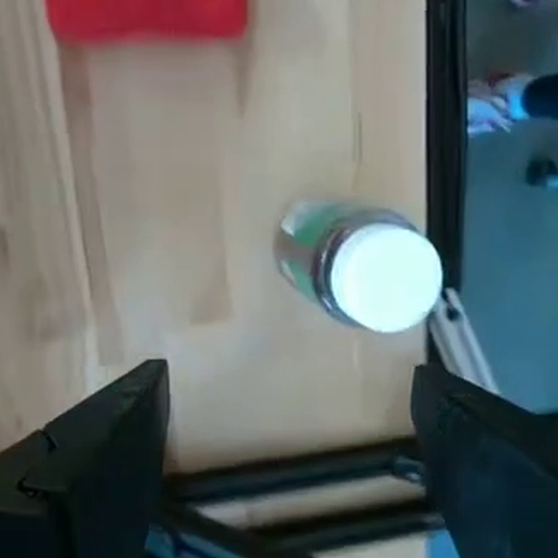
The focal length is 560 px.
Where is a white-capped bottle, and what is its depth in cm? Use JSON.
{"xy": [363, 269], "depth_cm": 26.3}
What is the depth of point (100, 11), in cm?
28.2
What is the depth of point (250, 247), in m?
0.364
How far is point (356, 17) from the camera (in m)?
0.343
